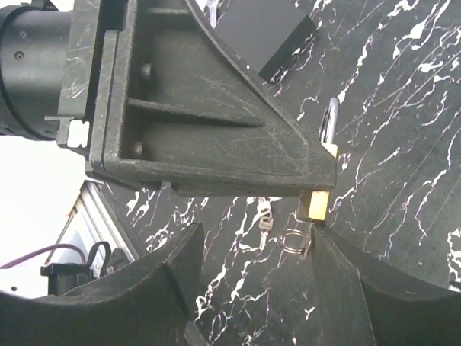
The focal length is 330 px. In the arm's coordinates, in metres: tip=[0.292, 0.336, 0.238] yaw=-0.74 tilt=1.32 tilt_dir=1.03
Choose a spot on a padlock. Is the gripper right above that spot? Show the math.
Padlock: pixel (315, 203)
Where the gripper would land: (388, 272)
Error right in the picture ~ 0.037 m, after correcting for the viewing angle (in raw pixels, the point is left of the landing spot)
Error up in the picture ~ 0.003 m
Picture right, in the arm's axes = (cos(yaw), sin(yaw)) = (cos(-0.74), sin(-0.74)) = (0.738, -0.674)
Picture up, in the arm's axes = (-sin(yaw), cos(yaw)) = (0.674, 0.738)
Move = error right * picture right + error up * picture up = 0.037 * (0.738, -0.674) + 0.003 * (0.674, 0.738) = (0.029, -0.023) m
Target = tip + move = (0.292, 0.336) + (0.029, -0.023) = (0.321, 0.313) m
Length of the move = sqrt(0.029**2 + (-0.023)**2) = 0.037 m
Lined up (within 0.02 m)? 0.037 >= 0.02, so no
